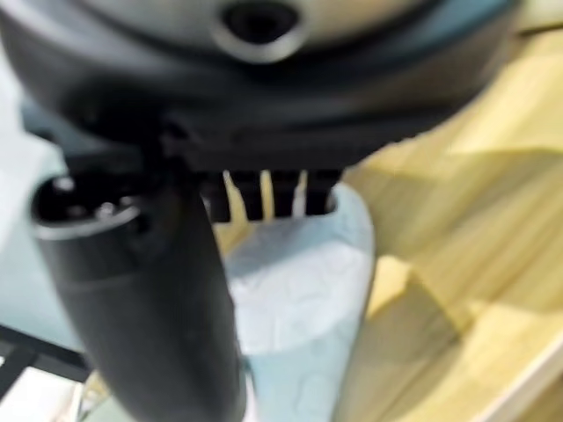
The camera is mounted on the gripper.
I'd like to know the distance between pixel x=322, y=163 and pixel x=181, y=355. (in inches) 2.4 in
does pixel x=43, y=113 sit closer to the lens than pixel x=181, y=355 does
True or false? true
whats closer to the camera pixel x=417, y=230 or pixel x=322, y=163 pixel x=322, y=163
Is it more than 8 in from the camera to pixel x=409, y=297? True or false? false
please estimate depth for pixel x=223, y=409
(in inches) 3.5 in
